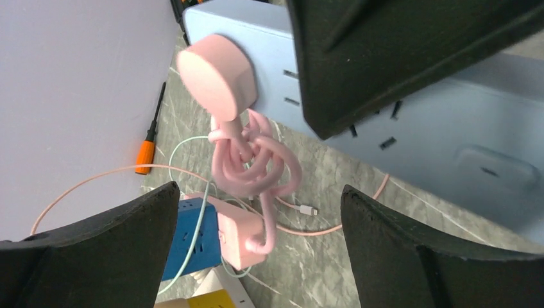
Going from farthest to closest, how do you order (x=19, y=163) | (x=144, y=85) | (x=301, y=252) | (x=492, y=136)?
1. (x=144, y=85)
2. (x=19, y=163)
3. (x=301, y=252)
4. (x=492, y=136)

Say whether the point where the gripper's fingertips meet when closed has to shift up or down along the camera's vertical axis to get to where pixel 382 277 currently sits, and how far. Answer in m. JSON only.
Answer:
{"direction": "down", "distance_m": 0.023}

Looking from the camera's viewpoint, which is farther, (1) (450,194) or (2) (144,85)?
(2) (144,85)

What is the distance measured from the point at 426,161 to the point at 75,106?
52.3cm

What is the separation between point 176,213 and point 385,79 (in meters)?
0.117

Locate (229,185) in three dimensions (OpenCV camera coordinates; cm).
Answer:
(-2.2, 1.6, 14.7)

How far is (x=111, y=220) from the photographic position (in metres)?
0.090

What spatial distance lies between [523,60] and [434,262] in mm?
61

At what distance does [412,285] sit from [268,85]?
0.087m

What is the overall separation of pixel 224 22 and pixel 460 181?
106 millimetres

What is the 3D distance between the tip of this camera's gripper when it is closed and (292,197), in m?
0.176

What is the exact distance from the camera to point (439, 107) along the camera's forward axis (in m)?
0.079

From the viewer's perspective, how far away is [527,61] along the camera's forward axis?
0.075 metres

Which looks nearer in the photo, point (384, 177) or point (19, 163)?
point (384, 177)

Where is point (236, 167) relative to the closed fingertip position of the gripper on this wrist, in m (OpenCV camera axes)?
(-0.013, -0.011, 0.001)

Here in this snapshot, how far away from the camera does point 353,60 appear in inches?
3.13

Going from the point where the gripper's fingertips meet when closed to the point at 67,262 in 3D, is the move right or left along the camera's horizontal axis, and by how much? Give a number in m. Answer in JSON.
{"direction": "left", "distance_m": 0.043}

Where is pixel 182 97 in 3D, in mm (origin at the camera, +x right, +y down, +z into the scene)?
(-162, -107, 505)

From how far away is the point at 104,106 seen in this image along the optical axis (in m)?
0.482

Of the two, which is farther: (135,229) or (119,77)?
(119,77)

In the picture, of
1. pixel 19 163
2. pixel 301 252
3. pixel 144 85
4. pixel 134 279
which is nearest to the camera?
pixel 134 279

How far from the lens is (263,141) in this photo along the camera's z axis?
0.485ft

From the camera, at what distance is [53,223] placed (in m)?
0.456

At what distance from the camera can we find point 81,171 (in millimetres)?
472

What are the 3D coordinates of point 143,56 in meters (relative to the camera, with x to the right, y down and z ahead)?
(-0.240, -0.187, 0.517)

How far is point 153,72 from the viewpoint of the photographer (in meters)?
0.536
